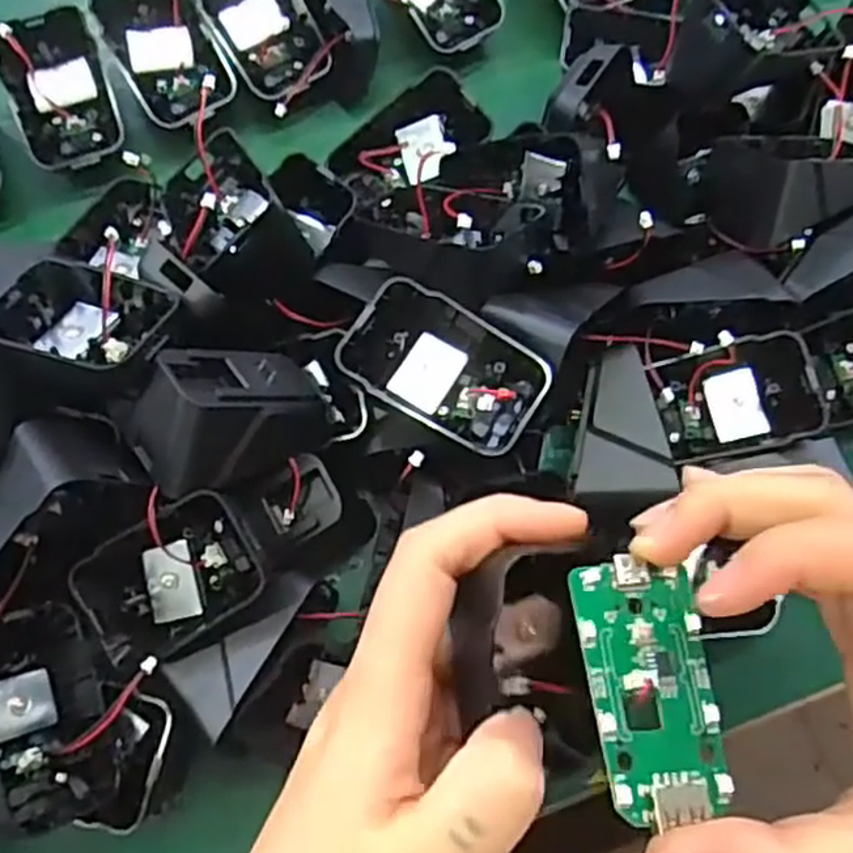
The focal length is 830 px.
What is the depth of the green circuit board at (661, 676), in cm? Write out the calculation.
Endpoints: (625, 554), (678, 826)
True span ≈ 6.7 cm
Span in pixels = √((678 − 625)² + (826 − 554)²) = 277 px
Distance = focal length × true span / span in pixels = 830 × 6.7 / 277 = 20.1 cm
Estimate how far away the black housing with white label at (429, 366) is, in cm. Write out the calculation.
Endpoints: (359, 313), (528, 422)
True span ≈ 7.3 cm
Span in pixels = √((528 − 359)² + (422 − 313)²) = 201 px
Distance = focal length × true span / span in pixels = 830 × 7.3 / 201 = 30.1 cm
